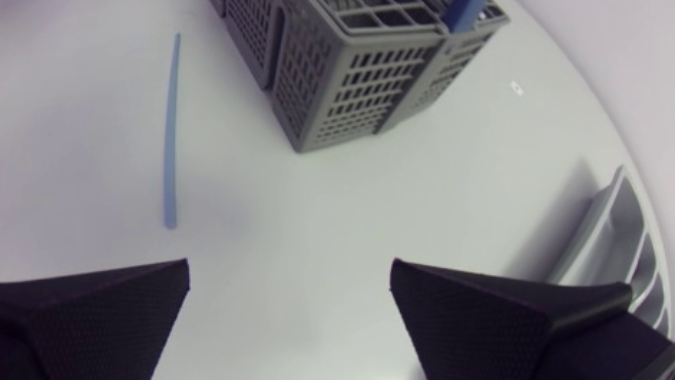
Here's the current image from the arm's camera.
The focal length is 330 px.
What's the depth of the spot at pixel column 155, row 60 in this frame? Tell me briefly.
Somewhere near 23.0 cm.
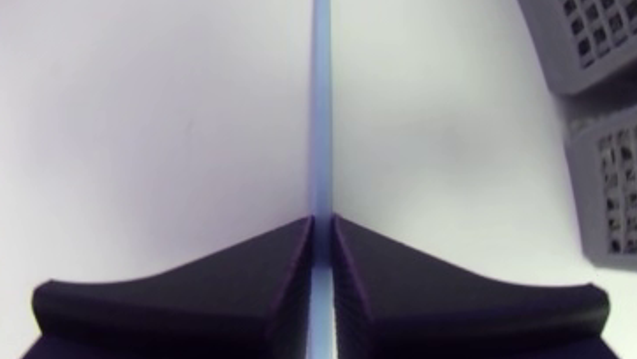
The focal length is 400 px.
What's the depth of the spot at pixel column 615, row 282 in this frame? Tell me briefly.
Somewhere near 11.8 cm.
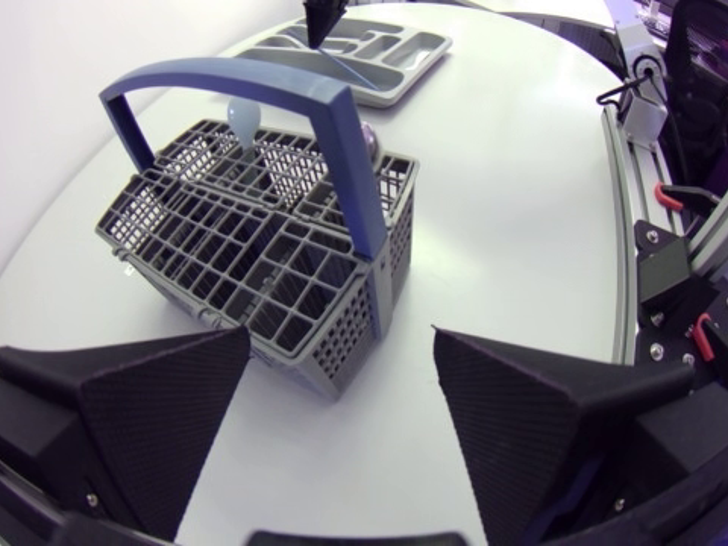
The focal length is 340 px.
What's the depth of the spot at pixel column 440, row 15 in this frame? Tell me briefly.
Somewhere near 70.3 cm.
